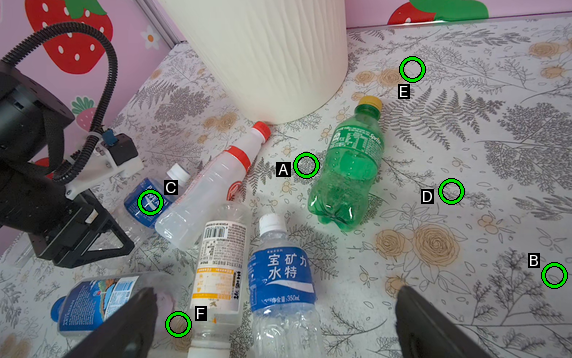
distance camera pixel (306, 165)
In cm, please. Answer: That's 35.2 cm.
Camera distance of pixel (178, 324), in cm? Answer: Approximately 30.4 cm.
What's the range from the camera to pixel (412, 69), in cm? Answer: Somewhere near 37.0 cm.
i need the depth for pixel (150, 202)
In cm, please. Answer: Estimated at 33.4 cm.
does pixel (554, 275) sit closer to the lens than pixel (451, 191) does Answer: yes
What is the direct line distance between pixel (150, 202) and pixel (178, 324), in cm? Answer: Looks like 14.8 cm.
